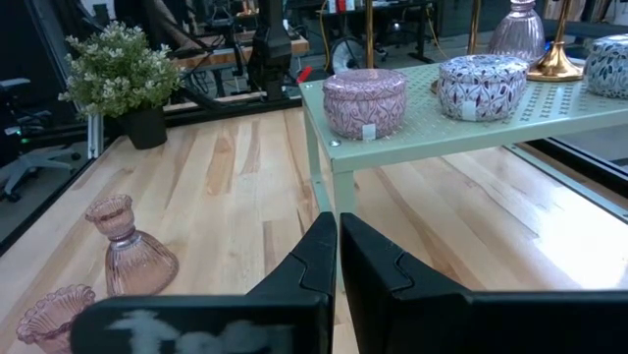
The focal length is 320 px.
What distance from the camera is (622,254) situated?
0.944ft

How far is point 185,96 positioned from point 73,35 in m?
0.218

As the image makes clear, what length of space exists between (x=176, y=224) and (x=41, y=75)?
2.584 m

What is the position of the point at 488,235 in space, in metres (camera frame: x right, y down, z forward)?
(0.181, 0.062, 0.326)

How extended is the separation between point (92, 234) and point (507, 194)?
20.24 inches

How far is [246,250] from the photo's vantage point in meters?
0.349

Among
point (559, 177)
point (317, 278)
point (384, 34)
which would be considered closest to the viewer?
point (317, 278)

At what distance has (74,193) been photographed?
0.496 meters

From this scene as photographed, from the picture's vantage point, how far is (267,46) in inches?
25.95

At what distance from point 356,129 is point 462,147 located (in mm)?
78

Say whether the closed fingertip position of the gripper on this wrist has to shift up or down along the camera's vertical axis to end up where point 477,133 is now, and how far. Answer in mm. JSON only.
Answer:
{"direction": "up", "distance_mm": 48}

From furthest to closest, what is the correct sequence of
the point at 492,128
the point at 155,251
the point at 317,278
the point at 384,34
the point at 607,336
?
1. the point at 384,34
2. the point at 155,251
3. the point at 492,128
4. the point at 317,278
5. the point at 607,336

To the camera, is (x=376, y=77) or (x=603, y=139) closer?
(x=376, y=77)

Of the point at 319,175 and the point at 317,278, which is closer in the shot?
the point at 317,278

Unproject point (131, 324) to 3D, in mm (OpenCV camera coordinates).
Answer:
(-19, 16, 34)

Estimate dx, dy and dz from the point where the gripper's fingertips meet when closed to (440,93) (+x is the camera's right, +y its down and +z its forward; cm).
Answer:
(9.3, -8.4, 14.8)

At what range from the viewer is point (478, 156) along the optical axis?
461 millimetres

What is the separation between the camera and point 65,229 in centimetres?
41.4

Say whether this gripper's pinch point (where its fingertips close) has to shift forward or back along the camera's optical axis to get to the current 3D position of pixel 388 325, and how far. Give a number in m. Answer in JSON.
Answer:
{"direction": "back", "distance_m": 0.046}

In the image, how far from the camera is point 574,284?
267 millimetres

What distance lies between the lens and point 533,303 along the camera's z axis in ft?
0.114

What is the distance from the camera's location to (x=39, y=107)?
207.9 cm

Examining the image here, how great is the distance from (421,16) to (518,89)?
3.786 metres

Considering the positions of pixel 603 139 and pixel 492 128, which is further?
pixel 603 139

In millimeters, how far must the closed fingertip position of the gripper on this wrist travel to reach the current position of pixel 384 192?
314

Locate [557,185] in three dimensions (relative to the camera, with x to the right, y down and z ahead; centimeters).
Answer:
(29.8, 1.2, 38.3)

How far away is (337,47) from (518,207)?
301.3 centimetres
